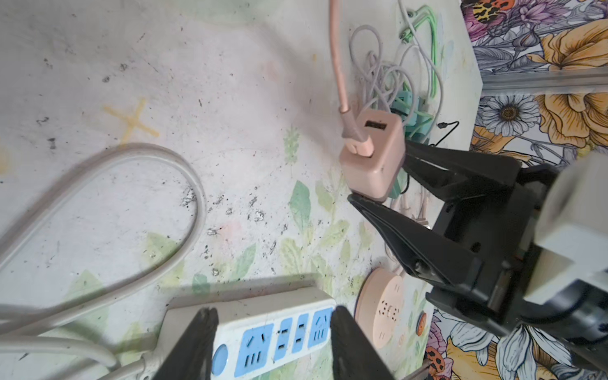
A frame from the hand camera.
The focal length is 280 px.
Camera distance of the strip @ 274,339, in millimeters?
245 mm.
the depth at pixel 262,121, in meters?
I'd estimate 0.227 m.
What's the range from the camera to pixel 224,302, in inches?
That's 8.8 in.
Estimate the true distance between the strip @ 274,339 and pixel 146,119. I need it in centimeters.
That's roughly 19.4 cm.
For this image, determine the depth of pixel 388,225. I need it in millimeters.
Pixel 388,225 sits about 192 mm away.
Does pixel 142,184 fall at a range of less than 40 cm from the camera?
yep
